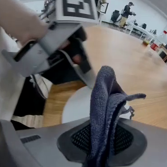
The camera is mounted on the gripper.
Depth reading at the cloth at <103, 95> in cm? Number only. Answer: 8.1
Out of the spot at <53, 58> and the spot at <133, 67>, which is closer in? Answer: spot at <53, 58>
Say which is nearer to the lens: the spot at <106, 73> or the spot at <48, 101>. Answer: spot at <106, 73>
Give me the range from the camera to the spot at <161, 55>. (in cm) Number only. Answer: 86.9
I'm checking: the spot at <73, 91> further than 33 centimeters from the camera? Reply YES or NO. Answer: NO
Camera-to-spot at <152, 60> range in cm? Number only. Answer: 28.4
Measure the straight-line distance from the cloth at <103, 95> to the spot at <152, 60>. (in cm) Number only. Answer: 49.2
